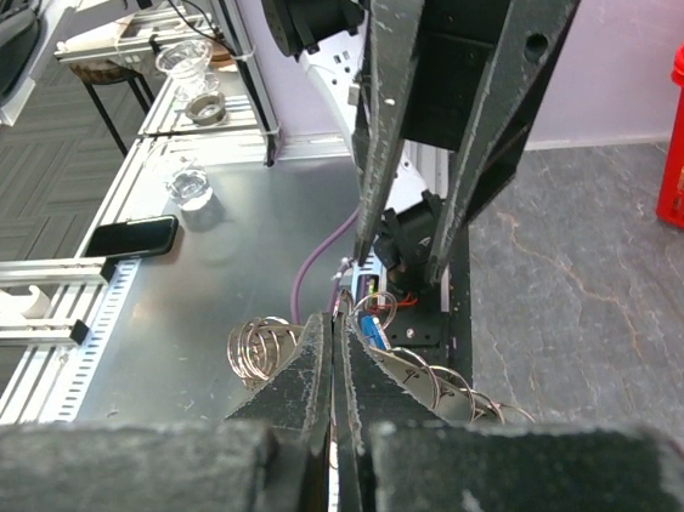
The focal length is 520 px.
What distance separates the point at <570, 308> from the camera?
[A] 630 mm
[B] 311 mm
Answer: [A] 630 mm
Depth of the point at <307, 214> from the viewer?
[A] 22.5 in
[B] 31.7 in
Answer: [B] 31.7 in
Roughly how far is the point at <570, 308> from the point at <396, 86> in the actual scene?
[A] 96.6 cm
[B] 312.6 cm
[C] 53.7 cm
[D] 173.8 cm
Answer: [C] 53.7 cm
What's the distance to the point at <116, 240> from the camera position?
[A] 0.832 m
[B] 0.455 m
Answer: [A] 0.832 m
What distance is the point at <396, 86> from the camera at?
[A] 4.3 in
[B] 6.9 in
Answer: [B] 6.9 in
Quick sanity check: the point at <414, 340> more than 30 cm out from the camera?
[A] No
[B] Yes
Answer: [B] Yes
